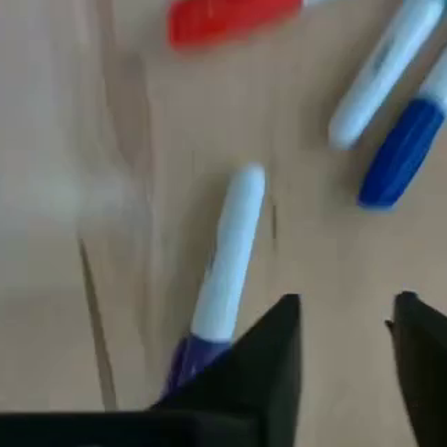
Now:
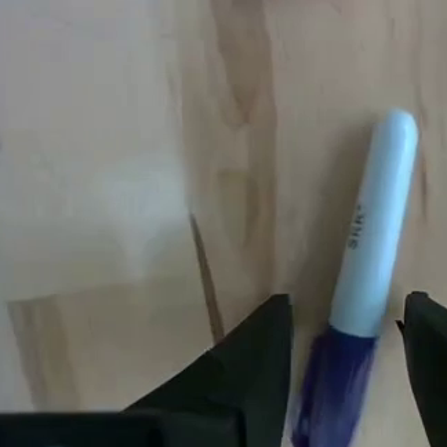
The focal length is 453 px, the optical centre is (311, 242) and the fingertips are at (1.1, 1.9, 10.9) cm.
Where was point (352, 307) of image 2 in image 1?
[210, 319]
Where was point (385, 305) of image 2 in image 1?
[235, 318]
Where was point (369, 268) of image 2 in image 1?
[224, 288]
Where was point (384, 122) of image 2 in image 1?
[241, 172]
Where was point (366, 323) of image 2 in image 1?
[220, 332]
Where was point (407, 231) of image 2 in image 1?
[258, 257]
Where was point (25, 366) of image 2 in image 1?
out of view
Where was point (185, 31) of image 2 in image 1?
[83, 86]
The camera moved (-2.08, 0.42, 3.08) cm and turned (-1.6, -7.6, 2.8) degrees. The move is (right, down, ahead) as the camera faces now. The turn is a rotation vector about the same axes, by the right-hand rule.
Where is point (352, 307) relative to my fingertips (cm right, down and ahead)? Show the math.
Match in image 1: (210, 319)
Lens distortion: small
Without the rotation = (210, 319) rotated by (1.6, 7.6, -2.8) degrees = (275, 308)
Shift in x = 275 - 352 = -77 px
Pixels from centre = 275 - 311 = -36 px
Depth = (focal length × move right - pixels from centre × move ahead) / shift = (453 × (-2.08) - (-36) × 3.08) / (-77) = (-942.24 - (-110.88)) / (-77) = -831.36 / (-77) = 10.8 cm
Right of the camera = (x - centre x) × depth / focal length = (352 - 311) × 10.8 / 453 = 1.0 cm
Down from the camera = (y - centre y) × depth / focal length = (307 - 242) × 10.8 / 453 = 1.5 cm
From the fingertips = (right, down, depth) - fingertips = (1.0, 1.5, 10.8) - (1.1, 1.9, 10.9) = (-0.1, -0.4, -0.1) cm
Between the fingers? yes
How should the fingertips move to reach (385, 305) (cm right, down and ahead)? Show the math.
Match in image 1: (235, 318)
Lens distortion: small
Without the rotation = (235, 318) rotated by (1.6, 7.6, -2.8) degrees = (299, 306)
Shift in x = 299 - 385 = -86 px
Pixels from centre = 299 - 311 = -12 px
Depth = (focal length × move right - pixels from centre × move ahead) / shift = (453 × (-2.08) - (-12) × 3.08) / (-86) = (-942.24 - (-36.96)) / (-86) = -905.28 / (-86) = 10.5 cm
Right of the camera = (x - centre x) × depth / focal length = (385 - 311) × 10.5 / 453 = 1.7 cm
Down from the camera = (y - centre y) × depth / focal length = (305 - 242) × 10.5 / 453 = 1.5 cm
From the fingertips = (right, down, depth) - fingertips = (1.7, 1.5, 10.5) - (1.1, 1.9, 10.9) = (0.6, -0.4, -0.4) cm
Between the fingers? yes
